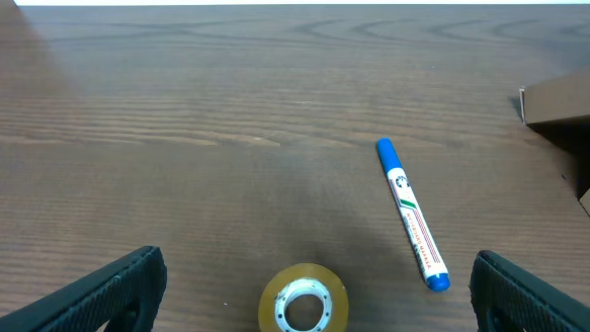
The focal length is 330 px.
<question>What's the spacing between the jaw tips and the tape roll in cm?</question>
<answer>about 13.1 centimeters</answer>
<question>Given the gripper's current pointing direction, how far ahead of the fingertips is the marker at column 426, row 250 in cm?</question>
<answer>about 10.6 centimeters</answer>
<question>Figure out whether the marker lies left or right of the hand.</question>
<answer>right</answer>
